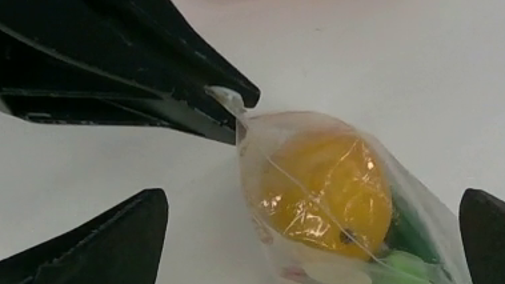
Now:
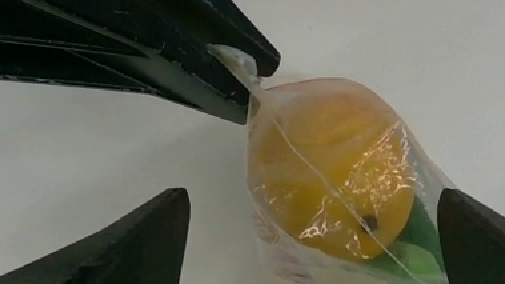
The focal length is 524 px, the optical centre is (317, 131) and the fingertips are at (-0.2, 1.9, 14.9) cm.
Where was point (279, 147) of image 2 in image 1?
[262, 162]
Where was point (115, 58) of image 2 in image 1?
[137, 101]
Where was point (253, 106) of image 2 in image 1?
[240, 130]
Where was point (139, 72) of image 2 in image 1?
[155, 111]
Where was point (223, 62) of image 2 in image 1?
[216, 98]
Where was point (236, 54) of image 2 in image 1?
[226, 92]
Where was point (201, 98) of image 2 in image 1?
[202, 126]
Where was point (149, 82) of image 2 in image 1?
[163, 117]
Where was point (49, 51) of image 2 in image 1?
[89, 100]
